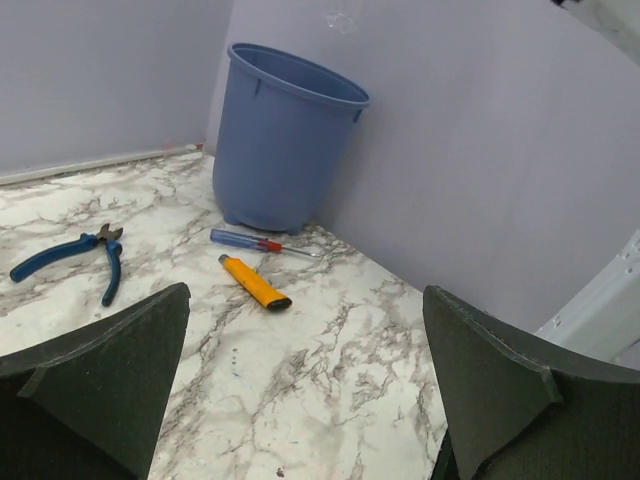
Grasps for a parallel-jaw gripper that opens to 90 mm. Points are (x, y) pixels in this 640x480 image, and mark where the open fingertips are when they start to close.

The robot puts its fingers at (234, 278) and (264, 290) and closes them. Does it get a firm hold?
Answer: No

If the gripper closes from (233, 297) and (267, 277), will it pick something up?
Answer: Yes

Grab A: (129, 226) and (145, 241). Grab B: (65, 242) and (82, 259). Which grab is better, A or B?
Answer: B

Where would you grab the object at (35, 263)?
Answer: [[69, 238], [131, 261]]

